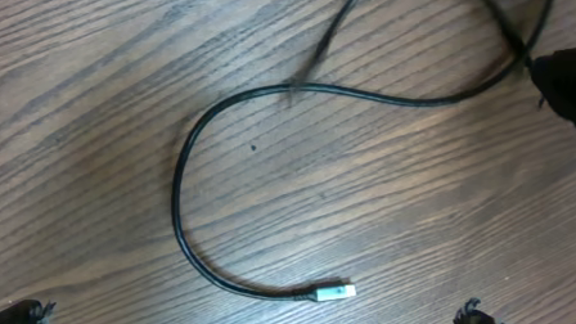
Input: Does the point at (145, 315) or the point at (522, 203) sit farther from the camera?
Output: The point at (522, 203).
Input: What is the true 3D distance from the point at (315, 17) to the point at (145, 315)? [inches]
Output: 8.5 inches.
Input: Where along the depth axis is the point at (127, 97), counting from the camera? [inches]
Output: 9.3 inches.
Input: Is the point at (315, 17) or the point at (48, 8) the nearer one?
Output: The point at (48, 8).
